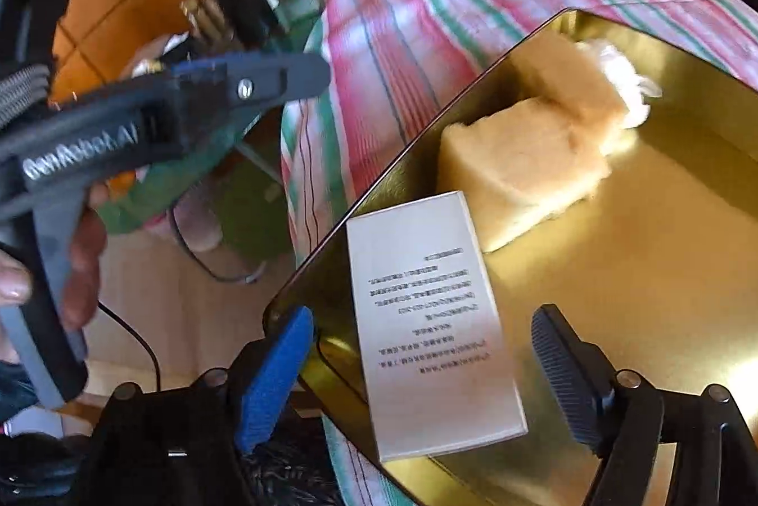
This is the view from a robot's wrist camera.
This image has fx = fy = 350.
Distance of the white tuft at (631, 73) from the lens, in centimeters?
Looks like 17.6 cm.
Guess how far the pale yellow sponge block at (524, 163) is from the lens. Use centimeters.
Roughly 14.6 cm.
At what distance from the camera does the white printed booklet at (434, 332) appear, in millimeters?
110 mm, roughly.
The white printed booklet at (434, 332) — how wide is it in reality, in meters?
It measures about 0.048 m.
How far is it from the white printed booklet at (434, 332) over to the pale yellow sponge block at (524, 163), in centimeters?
Best guess: 8.2 cm.
